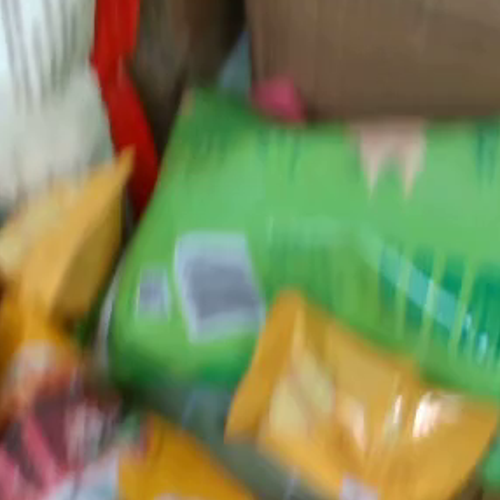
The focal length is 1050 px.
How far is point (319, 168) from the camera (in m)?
0.350
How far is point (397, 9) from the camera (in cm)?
38.4
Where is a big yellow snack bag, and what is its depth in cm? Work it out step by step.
Position in the image: (385, 444)
Edge pixels: (251, 365), (466, 483)
Span in the image = √((466 − 251)² + (483 − 365)²) = 245 px
True span ≈ 8.6 cm
Distance = focal length × true span ÷ span in the image = 1050 × 8.6 ÷ 245 = 36.9 cm
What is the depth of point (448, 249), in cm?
34.1
